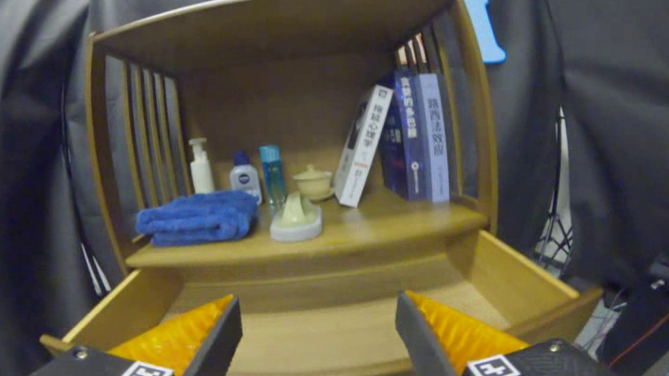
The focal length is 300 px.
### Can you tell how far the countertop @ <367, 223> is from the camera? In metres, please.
Roughly 0.457 m.

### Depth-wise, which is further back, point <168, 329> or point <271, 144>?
Point <271, 144>.

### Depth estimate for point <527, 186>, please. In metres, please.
Roughly 0.914 m.

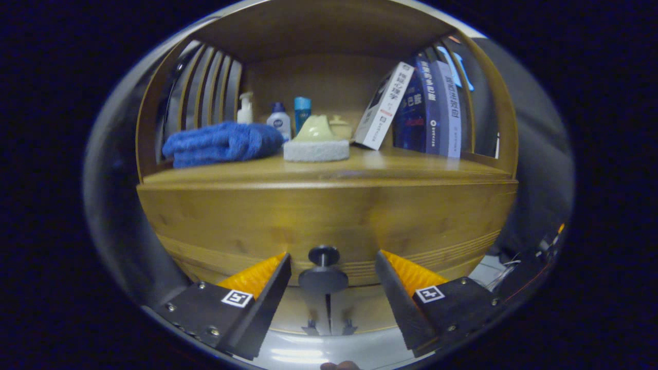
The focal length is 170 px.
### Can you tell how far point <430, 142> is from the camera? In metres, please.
Roughly 0.278 m.

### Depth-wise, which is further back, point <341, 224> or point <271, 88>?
Point <271, 88>.

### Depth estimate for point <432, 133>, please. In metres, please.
Roughly 0.269 m.

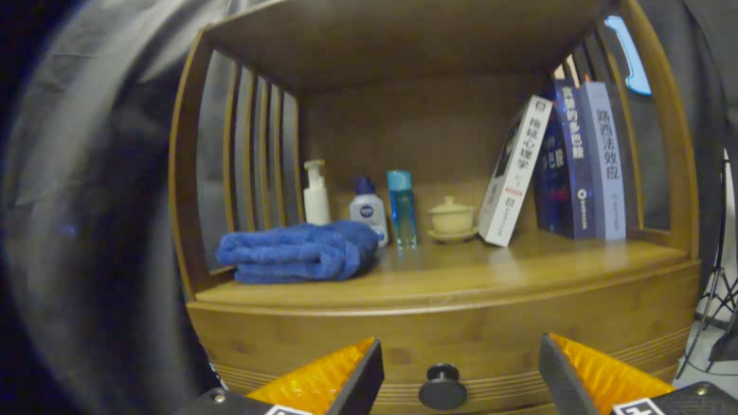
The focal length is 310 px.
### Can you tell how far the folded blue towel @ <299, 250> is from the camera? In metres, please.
Roughly 0.323 m.

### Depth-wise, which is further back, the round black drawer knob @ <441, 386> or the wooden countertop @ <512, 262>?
The wooden countertop.

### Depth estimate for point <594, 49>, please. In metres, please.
Roughly 0.316 m.

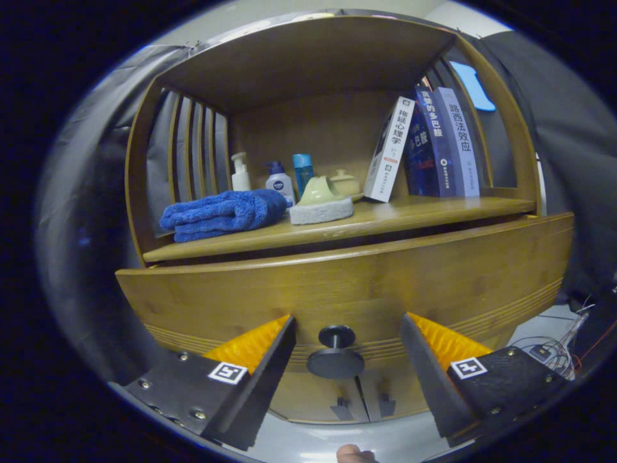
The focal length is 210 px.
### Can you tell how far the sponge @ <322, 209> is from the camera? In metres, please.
Roughly 0.219 m.

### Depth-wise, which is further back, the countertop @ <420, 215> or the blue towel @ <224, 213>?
The blue towel.

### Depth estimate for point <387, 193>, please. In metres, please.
Roughly 0.343 m.

